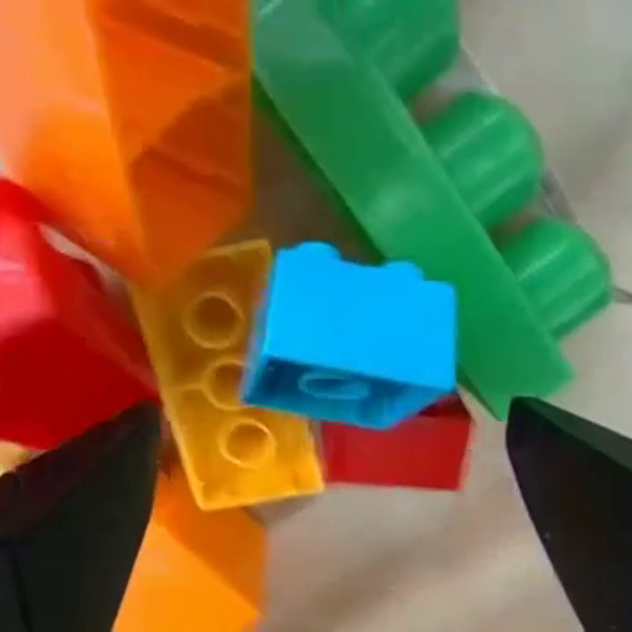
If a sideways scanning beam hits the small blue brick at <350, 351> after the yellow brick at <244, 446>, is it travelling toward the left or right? right
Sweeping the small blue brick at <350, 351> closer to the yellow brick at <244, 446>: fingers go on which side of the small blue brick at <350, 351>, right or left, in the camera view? right
